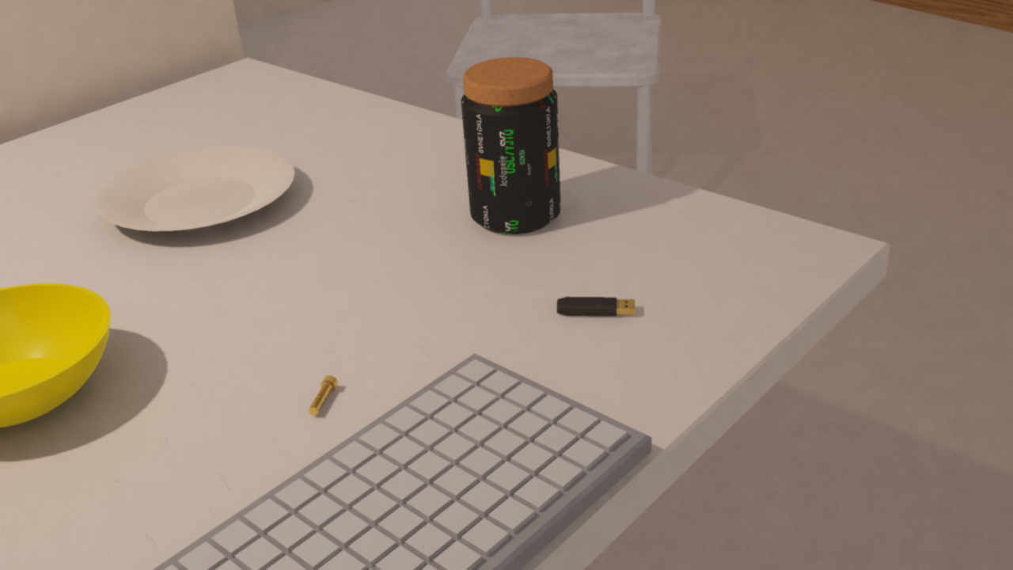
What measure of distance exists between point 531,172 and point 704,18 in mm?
3313

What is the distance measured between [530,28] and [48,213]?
1669 mm

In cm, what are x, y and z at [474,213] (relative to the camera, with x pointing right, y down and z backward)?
(-2.4, -5.4, -79.5)

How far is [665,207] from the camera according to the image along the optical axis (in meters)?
0.815

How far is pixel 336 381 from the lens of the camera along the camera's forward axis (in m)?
0.631

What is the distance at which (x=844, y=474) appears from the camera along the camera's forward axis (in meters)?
1.737

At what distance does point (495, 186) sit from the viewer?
2.511 ft

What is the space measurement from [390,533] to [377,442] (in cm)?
6.9

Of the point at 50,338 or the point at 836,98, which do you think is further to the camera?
the point at 836,98

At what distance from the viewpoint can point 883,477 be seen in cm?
172.5

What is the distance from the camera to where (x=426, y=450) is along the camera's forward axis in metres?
0.559

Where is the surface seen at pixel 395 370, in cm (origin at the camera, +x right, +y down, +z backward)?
(-6.9, 5.3, -64.8)

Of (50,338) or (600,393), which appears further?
(50,338)

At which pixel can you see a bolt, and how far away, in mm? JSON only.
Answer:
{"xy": [323, 393], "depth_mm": 619}

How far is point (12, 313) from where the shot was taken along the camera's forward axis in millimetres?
678

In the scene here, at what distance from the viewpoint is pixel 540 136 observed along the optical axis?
0.750m

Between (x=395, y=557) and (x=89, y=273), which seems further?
(x=89, y=273)

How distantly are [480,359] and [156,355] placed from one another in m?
0.216
